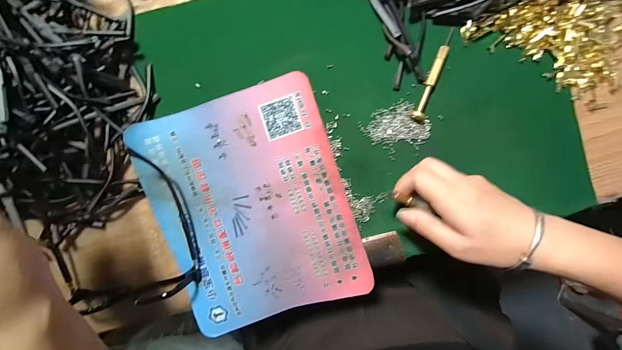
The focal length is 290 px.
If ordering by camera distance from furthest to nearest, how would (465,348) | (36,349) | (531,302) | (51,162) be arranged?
(531,302)
(465,348)
(51,162)
(36,349)

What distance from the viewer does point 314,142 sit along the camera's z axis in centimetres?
30.3

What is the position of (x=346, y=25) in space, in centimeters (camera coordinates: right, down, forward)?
(3.6, -15.1, 29.9)

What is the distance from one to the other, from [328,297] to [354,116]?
19.3 centimetres

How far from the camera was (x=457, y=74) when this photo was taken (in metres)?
0.30

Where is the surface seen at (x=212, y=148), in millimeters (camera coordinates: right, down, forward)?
(-103, -28, 309)

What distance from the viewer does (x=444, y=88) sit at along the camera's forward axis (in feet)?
0.97

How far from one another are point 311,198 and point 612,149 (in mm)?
307

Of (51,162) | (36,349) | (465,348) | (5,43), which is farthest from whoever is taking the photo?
(465,348)

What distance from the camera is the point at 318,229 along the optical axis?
1.011 feet

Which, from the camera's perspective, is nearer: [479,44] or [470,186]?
[470,186]

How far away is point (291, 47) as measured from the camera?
30.6 cm

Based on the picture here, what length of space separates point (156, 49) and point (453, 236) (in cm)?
33.5

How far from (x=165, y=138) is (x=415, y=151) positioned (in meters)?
0.26

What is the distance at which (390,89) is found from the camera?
0.30 meters

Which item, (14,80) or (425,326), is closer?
(14,80)

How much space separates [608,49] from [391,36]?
8.21 inches

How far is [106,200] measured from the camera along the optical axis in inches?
12.27

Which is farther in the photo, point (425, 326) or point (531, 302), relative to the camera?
point (531, 302)

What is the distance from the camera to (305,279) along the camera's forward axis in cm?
31.0

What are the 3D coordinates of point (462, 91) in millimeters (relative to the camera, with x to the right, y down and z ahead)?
(154, -85, 298)

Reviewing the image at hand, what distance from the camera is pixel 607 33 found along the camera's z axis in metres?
0.28

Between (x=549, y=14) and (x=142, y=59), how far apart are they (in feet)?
1.33
